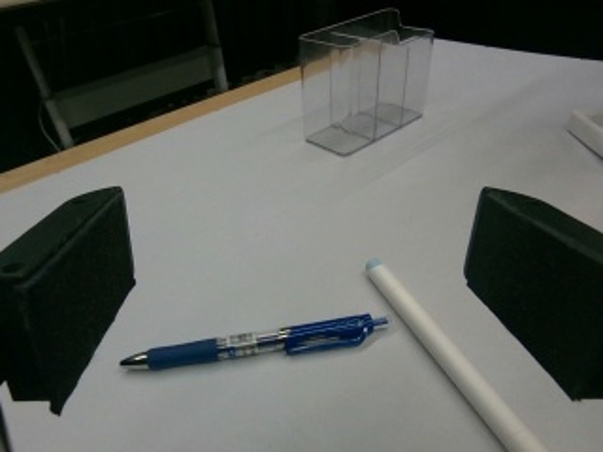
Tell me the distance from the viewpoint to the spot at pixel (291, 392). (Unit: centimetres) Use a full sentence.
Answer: Along the camera's viewing axis, the spot at pixel (291, 392) is 20.7 centimeters out.
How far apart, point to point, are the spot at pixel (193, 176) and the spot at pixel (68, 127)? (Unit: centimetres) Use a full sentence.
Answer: The direct distance between the spot at pixel (193, 176) and the spot at pixel (68, 127) works out to 156.0 centimeters.
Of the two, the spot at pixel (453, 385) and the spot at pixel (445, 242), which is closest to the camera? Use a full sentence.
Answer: Comparing the spot at pixel (453, 385) with the spot at pixel (445, 242), the nearer to the camera is the spot at pixel (453, 385).
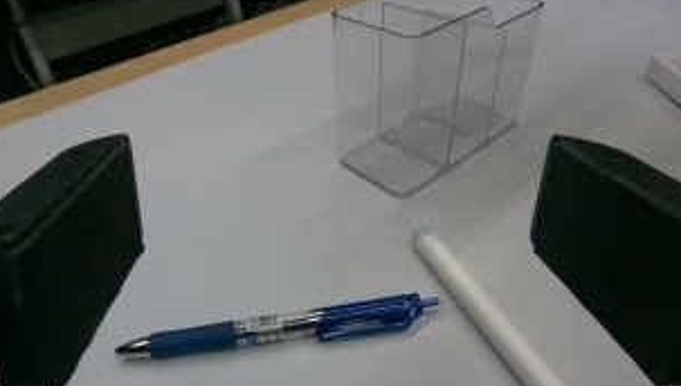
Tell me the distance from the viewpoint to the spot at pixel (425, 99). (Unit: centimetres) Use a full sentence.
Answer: Along the camera's viewing axis, the spot at pixel (425, 99) is 26.6 centimeters out.
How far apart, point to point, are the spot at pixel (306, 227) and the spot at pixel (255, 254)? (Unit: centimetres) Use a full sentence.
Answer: The direct distance between the spot at pixel (306, 227) and the spot at pixel (255, 254) works out to 3.5 centimeters.
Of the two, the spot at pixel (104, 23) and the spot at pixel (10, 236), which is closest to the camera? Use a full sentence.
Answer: Comparing the spot at pixel (104, 23) with the spot at pixel (10, 236), the nearer to the camera is the spot at pixel (10, 236).
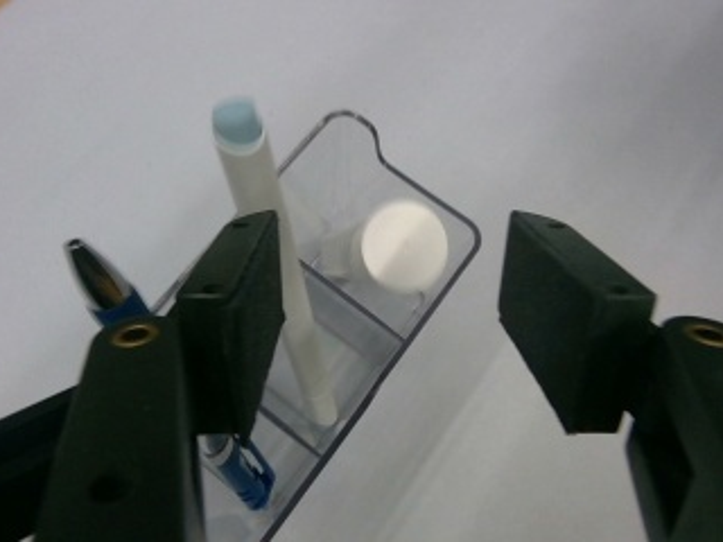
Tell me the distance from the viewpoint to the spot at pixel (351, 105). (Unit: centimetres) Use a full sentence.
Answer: Along the camera's viewing axis, the spot at pixel (351, 105) is 27.3 centimeters out.
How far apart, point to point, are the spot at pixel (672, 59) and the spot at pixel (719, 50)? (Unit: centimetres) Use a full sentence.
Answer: The direct distance between the spot at pixel (672, 59) and the spot at pixel (719, 50) works out to 3.1 centimeters.
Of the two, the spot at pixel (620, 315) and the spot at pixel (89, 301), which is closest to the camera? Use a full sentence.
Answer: Comparing the spot at pixel (620, 315) with the spot at pixel (89, 301), the nearer to the camera is the spot at pixel (620, 315).
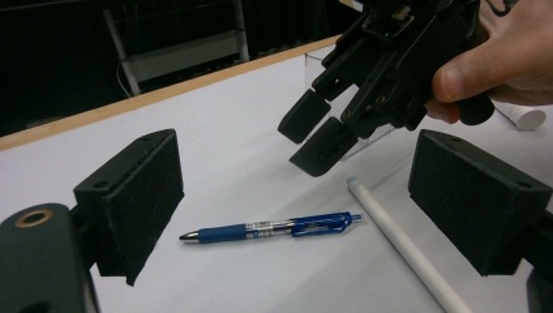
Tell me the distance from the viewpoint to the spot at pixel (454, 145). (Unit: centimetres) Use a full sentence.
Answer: Along the camera's viewing axis, the spot at pixel (454, 145) is 7.7 centimeters out.
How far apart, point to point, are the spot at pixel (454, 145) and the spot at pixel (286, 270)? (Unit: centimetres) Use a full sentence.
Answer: The direct distance between the spot at pixel (454, 145) and the spot at pixel (286, 270) works out to 16.2 centimeters.
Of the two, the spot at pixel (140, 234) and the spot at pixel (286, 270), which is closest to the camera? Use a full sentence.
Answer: Comparing the spot at pixel (140, 234) with the spot at pixel (286, 270), the nearer to the camera is the spot at pixel (140, 234).
